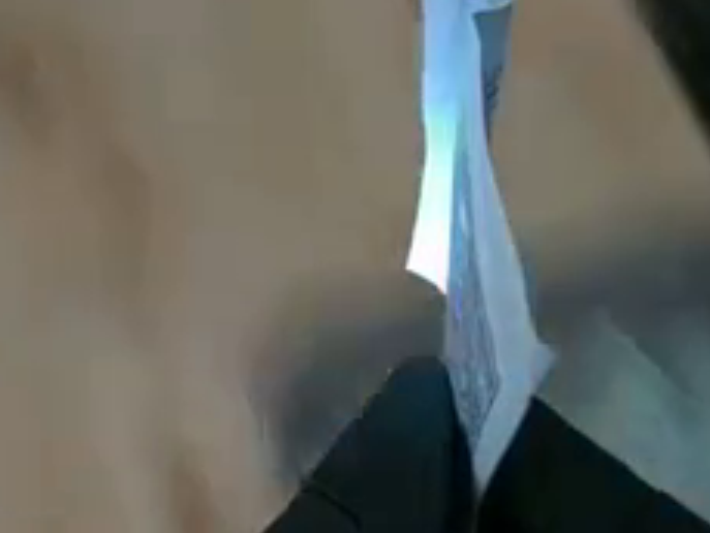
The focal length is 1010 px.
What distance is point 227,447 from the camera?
33.4 centimetres

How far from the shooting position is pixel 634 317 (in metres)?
0.368

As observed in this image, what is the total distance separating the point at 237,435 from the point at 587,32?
22.9 cm

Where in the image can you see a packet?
(460, 184)

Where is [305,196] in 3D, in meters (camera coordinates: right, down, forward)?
(-0.019, -0.026, 0.378)

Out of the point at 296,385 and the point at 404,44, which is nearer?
the point at 296,385

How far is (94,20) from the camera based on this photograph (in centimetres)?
40.6

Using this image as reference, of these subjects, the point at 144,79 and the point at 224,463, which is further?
the point at 144,79

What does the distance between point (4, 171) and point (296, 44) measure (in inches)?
4.92

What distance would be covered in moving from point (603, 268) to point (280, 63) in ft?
0.495

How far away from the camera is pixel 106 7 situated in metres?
0.409

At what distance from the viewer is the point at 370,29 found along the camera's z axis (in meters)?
0.418

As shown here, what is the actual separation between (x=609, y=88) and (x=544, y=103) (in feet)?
0.100

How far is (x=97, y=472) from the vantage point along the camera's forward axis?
1.069 feet

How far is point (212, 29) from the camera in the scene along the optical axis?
41.0cm

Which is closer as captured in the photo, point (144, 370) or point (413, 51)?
point (144, 370)

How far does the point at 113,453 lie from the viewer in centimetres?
32.9

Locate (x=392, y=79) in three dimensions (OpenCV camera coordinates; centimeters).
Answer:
(1.5, -7.6, 40.7)
